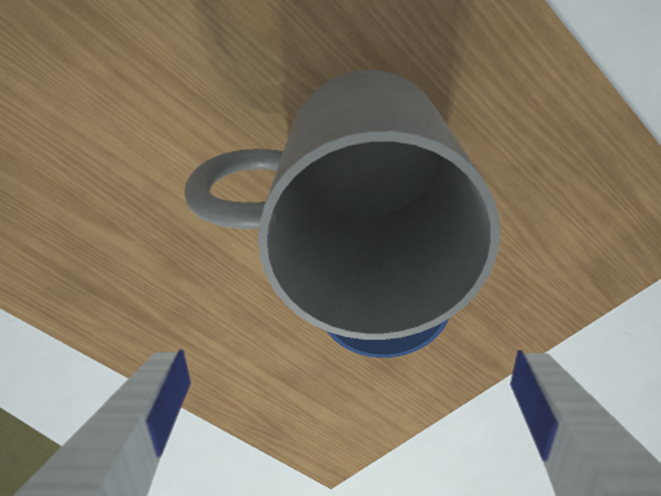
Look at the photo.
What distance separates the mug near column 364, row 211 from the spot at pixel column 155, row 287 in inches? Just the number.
5.6
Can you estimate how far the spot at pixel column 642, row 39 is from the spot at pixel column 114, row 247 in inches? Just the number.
11.8
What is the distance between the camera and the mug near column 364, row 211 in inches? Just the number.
10.1
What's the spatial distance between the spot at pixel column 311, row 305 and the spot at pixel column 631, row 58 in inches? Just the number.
7.5
